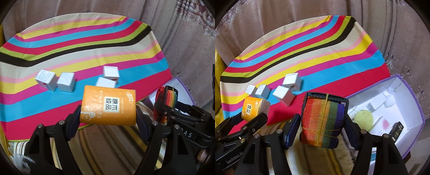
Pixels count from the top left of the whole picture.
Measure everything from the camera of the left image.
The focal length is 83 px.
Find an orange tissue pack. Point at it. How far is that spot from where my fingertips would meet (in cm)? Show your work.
Where the fingertips would meet: pixel (108, 105), depth ≈ 13.1 cm
Orange tissue pack: pixel (109, 106), depth ≈ 9.9 cm
Ahead = object depth - fingertip depth = 9.9 - 13.1 = -3.2 cm
Right of the fingertips ≈ 0.1 cm
Down from the fingertips ≈ -0.8 cm
Straight-line distance = √(ahead² + right² + down²) = √((-3.2)² + 0.1² + (-0.8)²) = 3.3 cm
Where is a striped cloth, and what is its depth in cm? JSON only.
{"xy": [80, 47], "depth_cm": 35.8}
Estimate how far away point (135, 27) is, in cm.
43.1
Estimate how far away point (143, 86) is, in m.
0.269
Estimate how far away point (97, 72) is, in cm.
27.4
